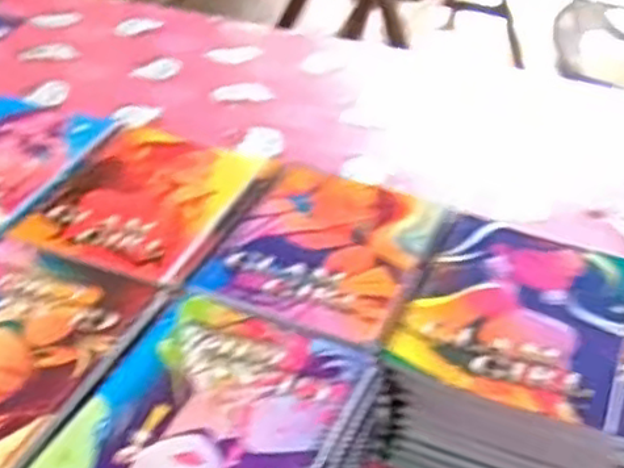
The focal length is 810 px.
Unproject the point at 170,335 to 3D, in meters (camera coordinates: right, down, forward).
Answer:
(-0.099, 0.071, 0.555)

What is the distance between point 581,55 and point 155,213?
2.057m

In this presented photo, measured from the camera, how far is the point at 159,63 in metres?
1.185

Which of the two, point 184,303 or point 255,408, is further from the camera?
point 184,303

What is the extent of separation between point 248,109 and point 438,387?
643 mm

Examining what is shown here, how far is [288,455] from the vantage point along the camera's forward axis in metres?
0.481

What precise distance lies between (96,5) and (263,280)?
0.896 meters

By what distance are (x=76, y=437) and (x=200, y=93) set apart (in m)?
0.720

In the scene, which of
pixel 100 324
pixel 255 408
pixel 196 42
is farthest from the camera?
pixel 196 42

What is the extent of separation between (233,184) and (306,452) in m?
0.299

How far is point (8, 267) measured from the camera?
23.99 inches

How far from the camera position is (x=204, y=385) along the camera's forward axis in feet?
1.708

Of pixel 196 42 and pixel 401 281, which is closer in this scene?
pixel 401 281

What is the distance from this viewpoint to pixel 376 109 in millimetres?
1144

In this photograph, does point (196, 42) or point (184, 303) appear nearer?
point (184, 303)

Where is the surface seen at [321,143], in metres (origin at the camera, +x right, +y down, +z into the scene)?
(0.011, -0.115, 1.052)

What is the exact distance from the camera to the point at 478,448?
564 millimetres

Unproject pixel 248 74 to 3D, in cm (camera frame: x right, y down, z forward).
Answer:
(-9.1, -22.7, 116.7)

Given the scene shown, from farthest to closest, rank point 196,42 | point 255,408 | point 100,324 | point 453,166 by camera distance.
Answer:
point 196,42, point 453,166, point 100,324, point 255,408

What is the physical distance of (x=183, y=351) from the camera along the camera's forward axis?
0.543 meters

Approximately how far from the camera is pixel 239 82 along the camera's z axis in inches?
45.22

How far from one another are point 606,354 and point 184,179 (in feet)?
1.227

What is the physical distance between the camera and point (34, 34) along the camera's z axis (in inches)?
48.90
